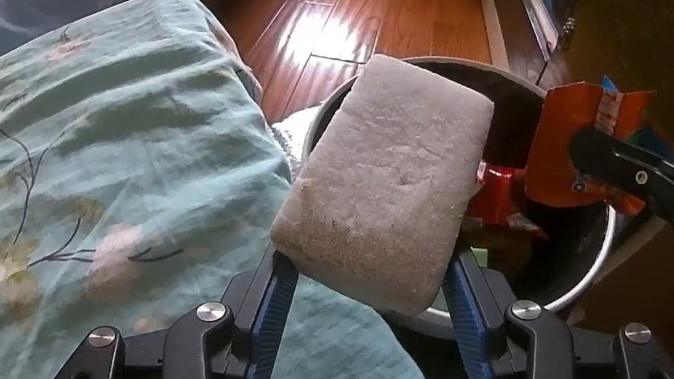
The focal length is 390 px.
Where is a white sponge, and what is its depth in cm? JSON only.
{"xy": [368, 220], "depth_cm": 9.9}
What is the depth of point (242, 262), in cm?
15.4
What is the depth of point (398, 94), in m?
0.125
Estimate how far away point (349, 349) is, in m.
0.134
